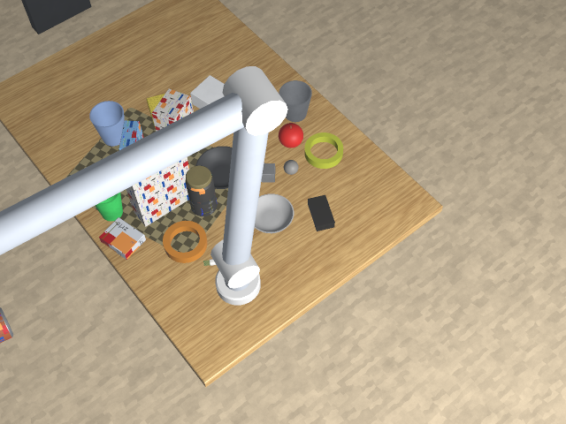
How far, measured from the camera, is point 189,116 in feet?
4.355

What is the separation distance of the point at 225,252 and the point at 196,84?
0.707 m

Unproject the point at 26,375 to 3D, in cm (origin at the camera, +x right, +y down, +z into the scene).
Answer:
(-88.2, 56.5, 266.4)

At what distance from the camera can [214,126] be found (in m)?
1.321

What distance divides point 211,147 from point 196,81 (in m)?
0.245

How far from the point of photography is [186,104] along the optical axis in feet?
6.566

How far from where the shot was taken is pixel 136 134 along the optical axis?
1915 mm

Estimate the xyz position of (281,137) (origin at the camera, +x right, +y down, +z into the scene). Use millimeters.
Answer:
(-4, -201, 2081)

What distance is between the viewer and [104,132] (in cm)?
206.2

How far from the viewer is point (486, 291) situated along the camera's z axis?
280.8 centimetres

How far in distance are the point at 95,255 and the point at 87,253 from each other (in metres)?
0.035

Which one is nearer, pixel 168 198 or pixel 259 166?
pixel 259 166

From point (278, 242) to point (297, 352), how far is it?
843 millimetres

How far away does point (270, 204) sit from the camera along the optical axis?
6.609 ft

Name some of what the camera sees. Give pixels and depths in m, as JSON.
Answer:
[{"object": "bowl", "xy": [273, 213], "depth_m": 2.004}]

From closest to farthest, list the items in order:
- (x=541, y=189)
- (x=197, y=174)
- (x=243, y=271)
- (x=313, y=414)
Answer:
(x=243, y=271)
(x=197, y=174)
(x=313, y=414)
(x=541, y=189)

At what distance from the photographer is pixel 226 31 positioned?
2358mm

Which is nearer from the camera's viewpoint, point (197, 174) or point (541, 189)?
point (197, 174)
